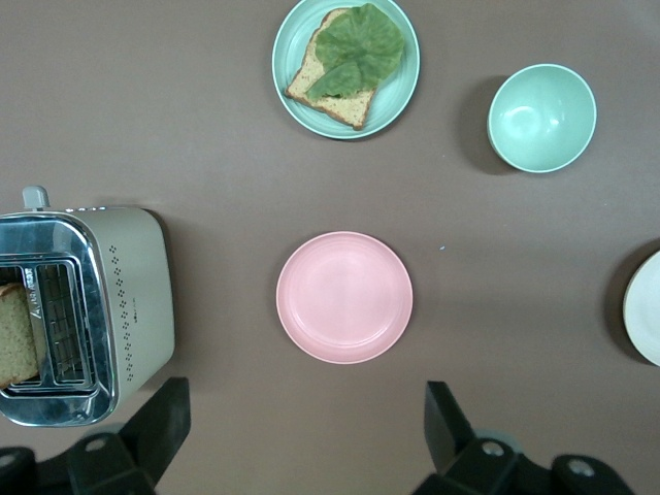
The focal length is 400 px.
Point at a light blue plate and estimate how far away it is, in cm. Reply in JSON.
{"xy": [303, 20], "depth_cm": 54.3}
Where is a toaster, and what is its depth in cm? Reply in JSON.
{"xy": [90, 265], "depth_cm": 43.6}
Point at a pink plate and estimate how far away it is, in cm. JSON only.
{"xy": [344, 288], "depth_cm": 59.9}
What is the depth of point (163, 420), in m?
0.128
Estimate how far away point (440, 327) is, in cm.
60.1
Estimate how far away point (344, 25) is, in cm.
52.3
